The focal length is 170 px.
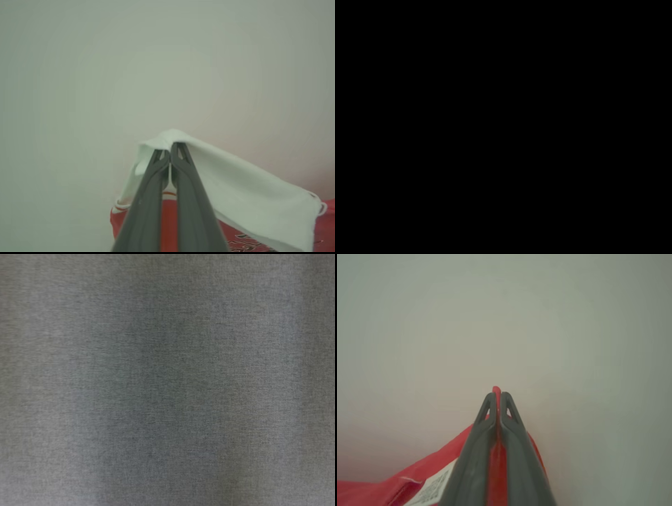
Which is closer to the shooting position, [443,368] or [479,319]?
[479,319]

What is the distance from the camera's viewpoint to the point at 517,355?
0.19m

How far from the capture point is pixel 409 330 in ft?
0.73

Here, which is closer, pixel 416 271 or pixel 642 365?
pixel 642 365

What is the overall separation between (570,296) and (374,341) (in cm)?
25.1

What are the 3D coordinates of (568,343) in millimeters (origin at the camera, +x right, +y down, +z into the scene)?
(63, -36, 172)

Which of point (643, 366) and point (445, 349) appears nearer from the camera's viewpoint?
point (643, 366)

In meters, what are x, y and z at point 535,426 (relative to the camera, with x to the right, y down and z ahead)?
(0.040, 0.060, 0.221)

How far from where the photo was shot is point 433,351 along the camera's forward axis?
225 millimetres

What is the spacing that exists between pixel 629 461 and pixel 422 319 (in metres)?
0.32

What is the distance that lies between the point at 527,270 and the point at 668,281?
0.12 metres

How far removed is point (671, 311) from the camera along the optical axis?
150 mm

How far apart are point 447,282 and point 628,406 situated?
0.801 feet

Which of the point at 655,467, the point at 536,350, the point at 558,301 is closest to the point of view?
the point at 558,301

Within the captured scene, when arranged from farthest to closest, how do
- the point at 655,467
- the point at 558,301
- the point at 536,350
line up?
1. the point at 655,467
2. the point at 536,350
3. the point at 558,301

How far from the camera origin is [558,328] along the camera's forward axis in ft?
0.56

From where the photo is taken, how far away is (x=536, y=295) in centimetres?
16.9

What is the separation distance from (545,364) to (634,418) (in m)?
0.12

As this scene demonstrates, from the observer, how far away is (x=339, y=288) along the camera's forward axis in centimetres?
21.5

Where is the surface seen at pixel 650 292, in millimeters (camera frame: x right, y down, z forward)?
(128, -77, 150)

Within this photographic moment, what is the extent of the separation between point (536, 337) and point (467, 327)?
0.08 meters

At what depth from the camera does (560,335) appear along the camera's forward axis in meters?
0.17

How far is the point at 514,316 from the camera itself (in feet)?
0.61
